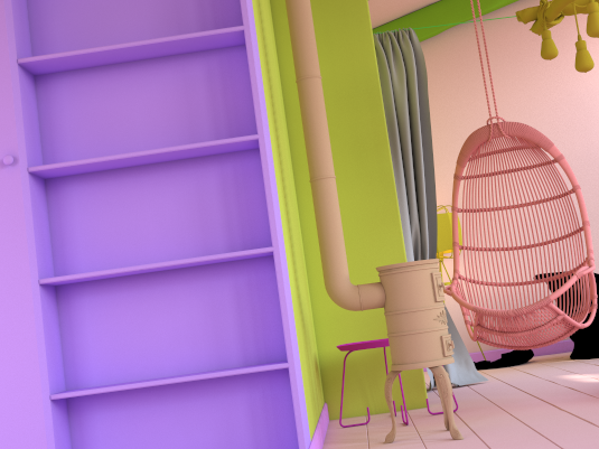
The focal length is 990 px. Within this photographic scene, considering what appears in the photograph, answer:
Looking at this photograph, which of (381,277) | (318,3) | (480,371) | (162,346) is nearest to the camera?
(162,346)

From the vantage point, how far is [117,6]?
14.5 feet

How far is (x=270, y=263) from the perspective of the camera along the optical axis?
4284 mm

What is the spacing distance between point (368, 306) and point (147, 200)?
1.19 metres

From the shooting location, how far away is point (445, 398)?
15.1ft

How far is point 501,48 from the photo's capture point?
9.58 metres

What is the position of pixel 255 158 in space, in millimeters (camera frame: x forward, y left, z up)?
(4330, 191, 290)

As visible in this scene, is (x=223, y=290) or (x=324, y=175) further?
(x=324, y=175)

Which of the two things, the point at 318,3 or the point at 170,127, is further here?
the point at 318,3

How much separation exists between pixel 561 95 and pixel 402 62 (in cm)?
250

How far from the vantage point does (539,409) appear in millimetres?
5266

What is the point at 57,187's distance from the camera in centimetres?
437

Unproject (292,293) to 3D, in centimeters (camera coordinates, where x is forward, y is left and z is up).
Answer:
(447, 3, -31)

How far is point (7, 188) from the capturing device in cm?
412

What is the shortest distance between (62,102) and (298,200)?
2.18 meters

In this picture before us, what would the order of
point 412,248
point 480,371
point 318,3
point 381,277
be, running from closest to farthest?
point 381,277
point 318,3
point 412,248
point 480,371

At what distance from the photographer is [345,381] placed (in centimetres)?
616

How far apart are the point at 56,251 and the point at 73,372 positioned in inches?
20.7

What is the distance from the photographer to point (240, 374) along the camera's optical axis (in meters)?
4.25

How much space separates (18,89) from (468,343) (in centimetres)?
610

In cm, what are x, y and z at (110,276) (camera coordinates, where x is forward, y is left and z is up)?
(419, 80, -22)

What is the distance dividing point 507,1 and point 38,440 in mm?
6946

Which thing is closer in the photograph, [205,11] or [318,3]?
[205,11]
